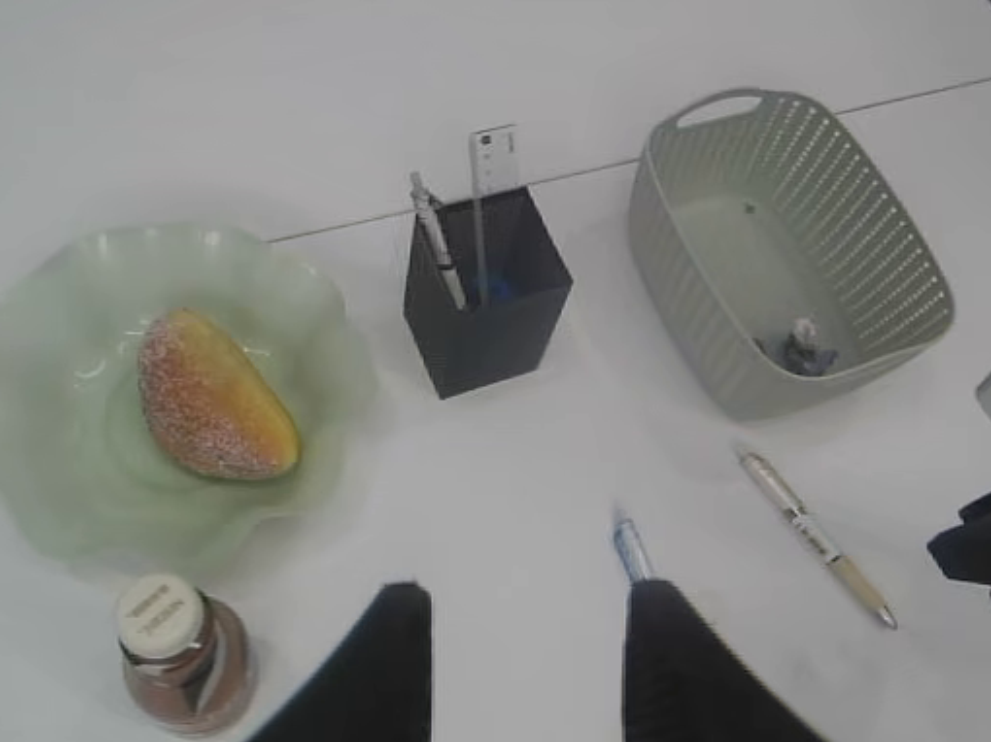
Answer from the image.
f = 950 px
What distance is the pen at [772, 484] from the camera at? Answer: 63.6 centimetres.
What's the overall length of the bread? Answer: 10.8 centimetres.
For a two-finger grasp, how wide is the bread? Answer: 6.8 centimetres.
